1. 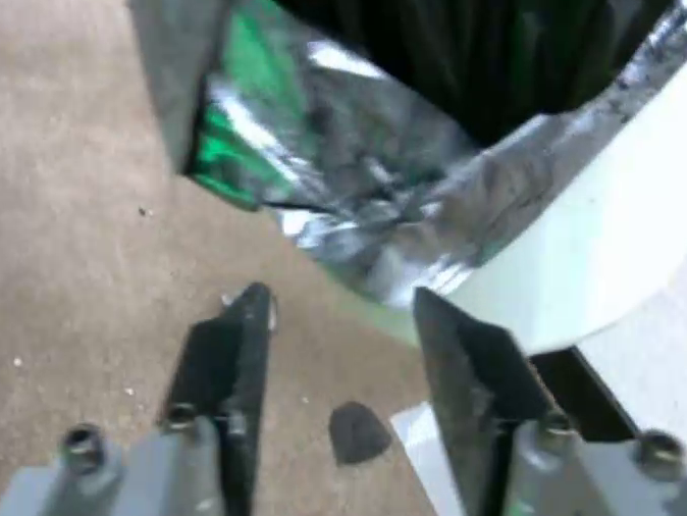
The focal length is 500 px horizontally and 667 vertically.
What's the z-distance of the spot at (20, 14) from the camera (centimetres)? 79.3 cm.
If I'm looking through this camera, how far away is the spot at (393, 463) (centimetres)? 46.6 cm.
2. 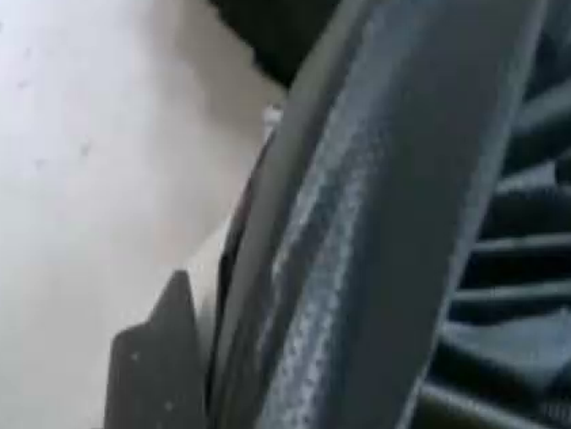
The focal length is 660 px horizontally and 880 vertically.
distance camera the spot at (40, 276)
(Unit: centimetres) 48.6 cm.
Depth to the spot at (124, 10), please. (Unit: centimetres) 41.0 cm.
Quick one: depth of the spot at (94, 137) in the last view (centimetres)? 44.6 cm.
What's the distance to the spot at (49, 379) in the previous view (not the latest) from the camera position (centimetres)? 42.7 cm.
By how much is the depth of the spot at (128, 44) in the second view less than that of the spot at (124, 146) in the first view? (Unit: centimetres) 23.3 cm.
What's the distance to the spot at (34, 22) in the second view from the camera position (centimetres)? 40.0 cm.
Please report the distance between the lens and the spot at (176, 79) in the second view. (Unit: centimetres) 43.9 cm.
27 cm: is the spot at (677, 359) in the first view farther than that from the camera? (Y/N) Y.
